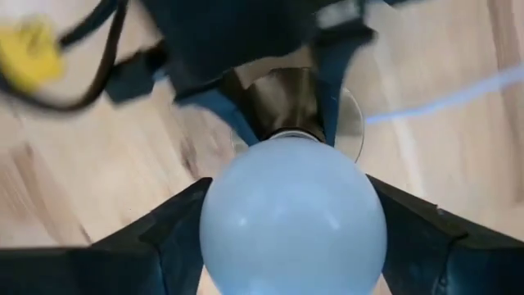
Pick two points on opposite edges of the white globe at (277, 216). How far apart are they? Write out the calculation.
Actual size ~ 5.6 cm
Endpoints: (201, 216), (383, 216)
Size in pixels = 383 - 201 = 182 px
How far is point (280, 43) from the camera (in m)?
0.086
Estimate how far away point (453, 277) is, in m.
0.059
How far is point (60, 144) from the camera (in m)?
0.247
